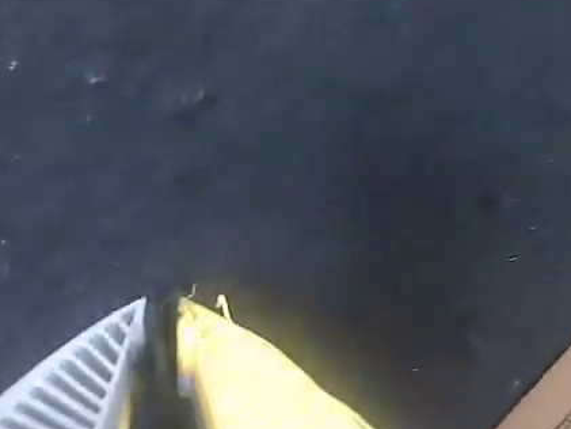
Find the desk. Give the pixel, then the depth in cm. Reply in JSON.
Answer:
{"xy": [212, 79], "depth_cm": 14.6}

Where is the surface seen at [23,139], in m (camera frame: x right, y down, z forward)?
(-0.058, -0.017, 0.133)

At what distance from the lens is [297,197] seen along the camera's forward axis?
0.15 m

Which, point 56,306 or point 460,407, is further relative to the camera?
point 460,407

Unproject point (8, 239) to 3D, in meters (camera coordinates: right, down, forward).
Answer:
(-0.062, 0.006, 0.133)

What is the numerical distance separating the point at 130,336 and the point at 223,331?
1.8 cm

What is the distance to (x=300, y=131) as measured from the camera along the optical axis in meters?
0.15

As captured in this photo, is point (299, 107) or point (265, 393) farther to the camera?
point (299, 107)

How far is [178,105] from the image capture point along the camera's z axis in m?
0.14

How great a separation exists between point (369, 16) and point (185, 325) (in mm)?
89

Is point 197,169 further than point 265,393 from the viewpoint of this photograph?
Yes

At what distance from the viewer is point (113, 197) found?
0.14 metres

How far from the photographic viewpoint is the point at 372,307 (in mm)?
164

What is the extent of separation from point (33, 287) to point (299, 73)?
81mm

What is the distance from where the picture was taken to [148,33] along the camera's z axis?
0.460ft

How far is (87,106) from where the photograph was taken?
13.7 centimetres

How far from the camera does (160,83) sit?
0.14 meters

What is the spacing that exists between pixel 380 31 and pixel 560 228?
76 millimetres
